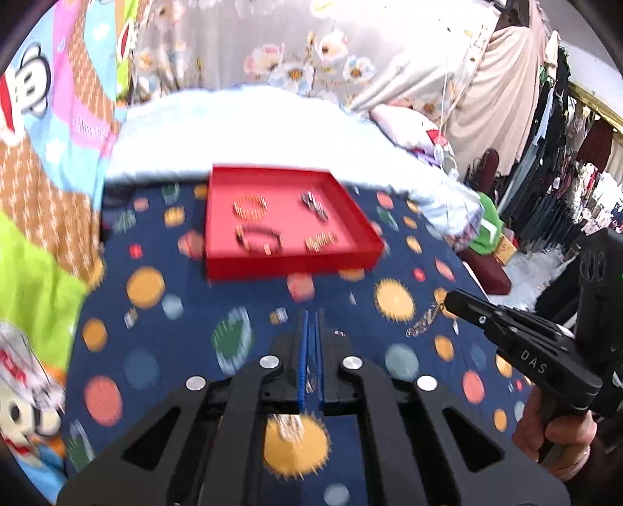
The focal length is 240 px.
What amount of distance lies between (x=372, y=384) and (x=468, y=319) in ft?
0.437

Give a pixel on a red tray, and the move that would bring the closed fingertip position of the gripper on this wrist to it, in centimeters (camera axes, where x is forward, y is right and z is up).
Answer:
[296,260], offset (16.3, -1.8, 2.6)

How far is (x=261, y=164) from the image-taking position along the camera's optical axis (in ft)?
1.448

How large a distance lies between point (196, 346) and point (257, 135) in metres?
0.572

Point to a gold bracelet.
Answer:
[250, 207]

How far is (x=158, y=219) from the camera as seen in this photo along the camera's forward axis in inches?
13.13

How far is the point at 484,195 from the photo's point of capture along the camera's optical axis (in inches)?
42.16

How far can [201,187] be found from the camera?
422mm

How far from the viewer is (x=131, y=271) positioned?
9.95 inches

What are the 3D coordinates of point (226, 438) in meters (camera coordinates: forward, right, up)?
(0.044, -0.021, -0.046)

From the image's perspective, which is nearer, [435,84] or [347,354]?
[347,354]

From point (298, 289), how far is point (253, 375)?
0.236 meters

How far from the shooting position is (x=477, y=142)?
1.065m

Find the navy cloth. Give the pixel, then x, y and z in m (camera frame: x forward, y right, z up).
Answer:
(156, 350), at (0.197, -0.162, -0.102)

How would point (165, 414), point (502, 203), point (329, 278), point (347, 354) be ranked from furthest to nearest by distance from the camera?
point (502, 203)
point (329, 278)
point (347, 354)
point (165, 414)

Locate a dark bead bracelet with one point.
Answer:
(258, 239)

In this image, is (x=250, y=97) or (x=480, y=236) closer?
(x=250, y=97)

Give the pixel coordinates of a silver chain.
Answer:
(423,321)

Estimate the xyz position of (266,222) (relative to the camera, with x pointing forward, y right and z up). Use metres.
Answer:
(0.388, -0.074, 0.051)

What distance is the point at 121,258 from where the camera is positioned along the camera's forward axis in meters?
0.261

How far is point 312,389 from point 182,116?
839 mm

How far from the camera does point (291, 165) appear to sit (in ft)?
1.629

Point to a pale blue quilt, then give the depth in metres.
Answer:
[253, 125], 0.663 metres
